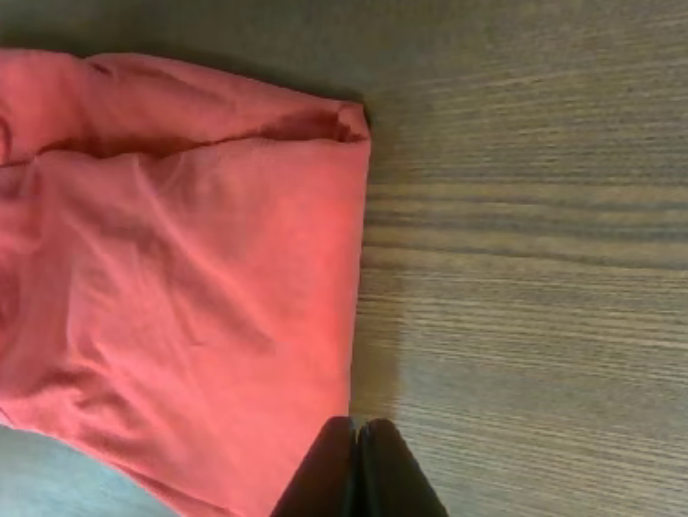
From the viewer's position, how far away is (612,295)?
0.21m

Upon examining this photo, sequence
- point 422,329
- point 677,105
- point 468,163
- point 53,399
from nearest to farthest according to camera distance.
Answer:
point 677,105
point 468,163
point 422,329
point 53,399

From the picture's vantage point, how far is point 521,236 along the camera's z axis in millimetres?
224

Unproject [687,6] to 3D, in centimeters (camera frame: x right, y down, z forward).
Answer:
(11.0, -8.1, 18.3)

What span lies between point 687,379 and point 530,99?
11.2cm

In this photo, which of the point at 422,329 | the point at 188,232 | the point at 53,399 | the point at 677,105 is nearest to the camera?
the point at 677,105

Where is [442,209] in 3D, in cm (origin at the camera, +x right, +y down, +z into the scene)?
(4.0, -2.0, 24.0)

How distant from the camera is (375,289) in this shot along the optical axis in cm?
26.2

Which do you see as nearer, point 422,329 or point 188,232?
point 422,329

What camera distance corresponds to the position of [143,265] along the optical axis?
310 mm

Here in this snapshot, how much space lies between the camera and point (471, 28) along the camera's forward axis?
0.22m

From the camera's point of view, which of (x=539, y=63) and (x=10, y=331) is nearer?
(x=539, y=63)

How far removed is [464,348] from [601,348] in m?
0.05

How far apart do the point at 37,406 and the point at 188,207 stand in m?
0.17

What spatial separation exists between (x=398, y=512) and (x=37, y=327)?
1.148 ft

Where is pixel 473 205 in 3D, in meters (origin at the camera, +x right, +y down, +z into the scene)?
(0.051, -0.021, 0.232)

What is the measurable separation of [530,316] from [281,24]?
169 mm

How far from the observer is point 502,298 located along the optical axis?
231 millimetres

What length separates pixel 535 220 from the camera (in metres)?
0.22

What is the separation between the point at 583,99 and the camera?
0.20 meters

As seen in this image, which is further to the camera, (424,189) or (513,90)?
(424,189)

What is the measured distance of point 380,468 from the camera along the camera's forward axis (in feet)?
0.26

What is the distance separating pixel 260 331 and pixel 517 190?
132 millimetres
